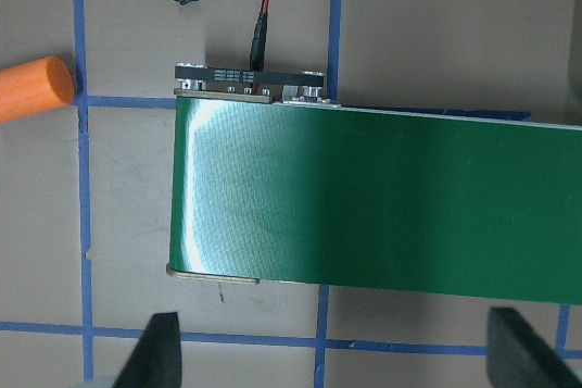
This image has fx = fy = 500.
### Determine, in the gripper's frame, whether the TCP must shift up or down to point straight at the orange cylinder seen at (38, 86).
It's up in the gripper's frame.

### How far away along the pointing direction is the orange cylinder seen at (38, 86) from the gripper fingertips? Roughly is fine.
Roughly 29 centimeters.

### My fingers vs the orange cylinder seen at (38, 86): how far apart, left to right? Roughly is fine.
It comes to 24 centimeters left.

